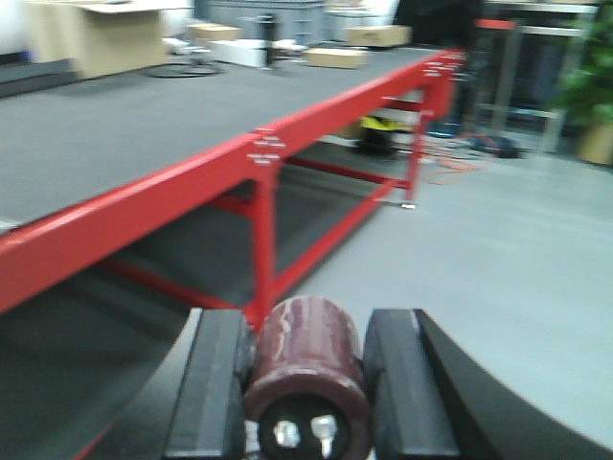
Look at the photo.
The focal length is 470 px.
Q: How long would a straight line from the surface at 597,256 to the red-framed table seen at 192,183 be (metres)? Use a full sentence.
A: The Euclidean distance from the surface at 597,256 to the red-framed table seen at 192,183 measures 1.8 metres.
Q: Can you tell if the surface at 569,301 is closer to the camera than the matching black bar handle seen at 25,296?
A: The camera can't see the matching black bar handle from here.
